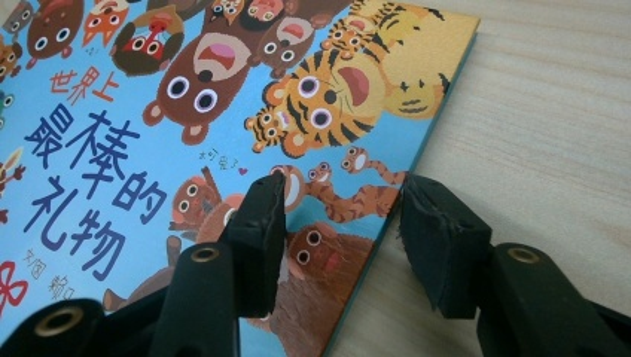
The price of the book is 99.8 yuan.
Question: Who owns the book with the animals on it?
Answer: The photo can't tell me that.

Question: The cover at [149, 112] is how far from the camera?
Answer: The depth of the cover at [149, 112] is 6 inches.

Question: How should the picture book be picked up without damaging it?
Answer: Grip it gently but firmly by its edge and keep it closed so the cover and pages don't bend or tear.

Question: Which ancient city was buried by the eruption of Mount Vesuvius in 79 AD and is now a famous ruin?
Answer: The Roman city of Pompeii was buried by that eruption.

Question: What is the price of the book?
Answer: 99.8 yuan

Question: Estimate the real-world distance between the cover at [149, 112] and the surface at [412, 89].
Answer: A string stretched from the cover at [149, 112] to the surface at [412, 89] would measure 4 inches.

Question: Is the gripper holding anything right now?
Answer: No, its jaws are open on either side of the book's edge and don't appear to be gripping it.

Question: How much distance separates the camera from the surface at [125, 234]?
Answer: The surface at [125, 234] lies at roughly 5 inches from the camera.

